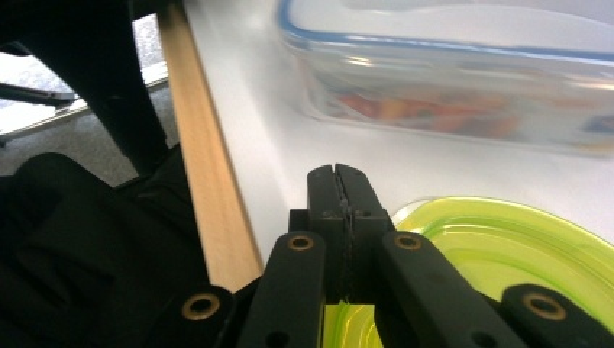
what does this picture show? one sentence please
a black gripper is over a white table with a wooden edge, near a bright green round dish and a clear plastic container with some colourful things inside.
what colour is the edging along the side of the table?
light wood brown
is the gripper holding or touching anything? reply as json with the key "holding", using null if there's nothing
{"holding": null}
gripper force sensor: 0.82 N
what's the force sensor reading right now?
0.82 N
I'd like the distance from the camera to the yellow-green round dish located at x=509, y=247. Use inches. Roughly is fine.
5
Could you estimate how far the point at x=128, y=118 is from the camera (inches)? Roughly is fine.
15
